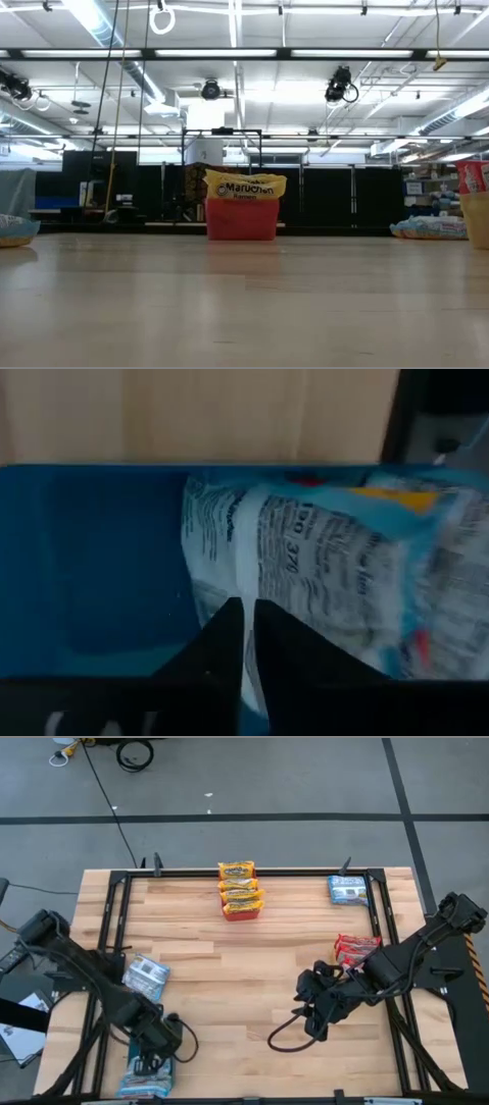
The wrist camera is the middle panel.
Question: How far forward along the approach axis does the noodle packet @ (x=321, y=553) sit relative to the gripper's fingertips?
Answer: ~0.9 cm

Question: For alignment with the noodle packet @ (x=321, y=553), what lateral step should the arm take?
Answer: right: 2.4 cm

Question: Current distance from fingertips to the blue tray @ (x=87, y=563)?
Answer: ~10.0 cm

